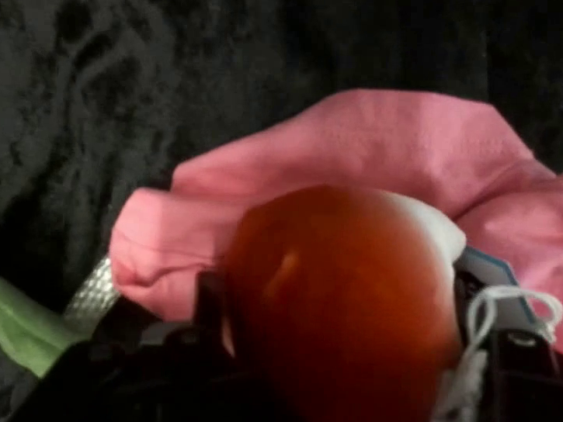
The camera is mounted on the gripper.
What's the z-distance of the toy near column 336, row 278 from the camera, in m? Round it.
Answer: The toy near column 336, row 278 sits about 0.13 meters away.
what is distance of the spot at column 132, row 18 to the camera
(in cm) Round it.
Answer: The camera is 18 centimeters from the spot at column 132, row 18.
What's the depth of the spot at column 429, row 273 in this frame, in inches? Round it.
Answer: Roughly 5 inches.
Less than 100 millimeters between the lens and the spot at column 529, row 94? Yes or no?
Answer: No.
